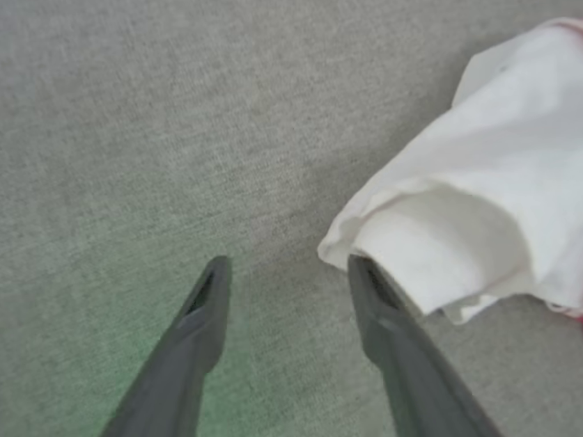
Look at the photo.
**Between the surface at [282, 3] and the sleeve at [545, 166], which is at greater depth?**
the surface at [282, 3]

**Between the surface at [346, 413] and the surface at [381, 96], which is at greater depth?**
the surface at [381, 96]

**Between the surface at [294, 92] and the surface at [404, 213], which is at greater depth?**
the surface at [294, 92]

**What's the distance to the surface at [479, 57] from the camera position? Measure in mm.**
145 mm

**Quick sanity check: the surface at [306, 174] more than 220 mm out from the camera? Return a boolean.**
false

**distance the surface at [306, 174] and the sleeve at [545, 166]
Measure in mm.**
74 mm

